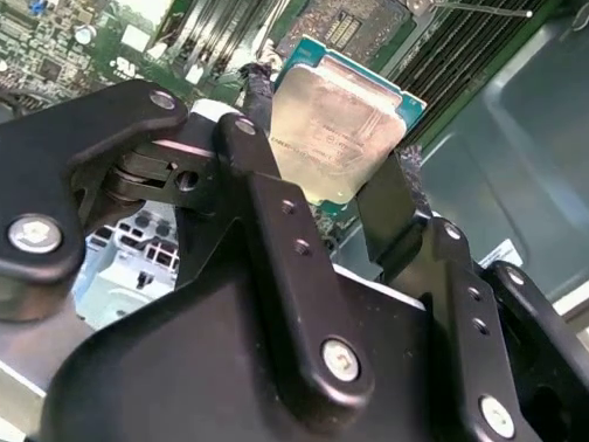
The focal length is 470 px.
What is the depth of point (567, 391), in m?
0.088
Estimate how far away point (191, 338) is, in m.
0.062
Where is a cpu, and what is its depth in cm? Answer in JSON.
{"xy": [340, 117], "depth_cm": 14.1}
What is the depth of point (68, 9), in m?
0.254
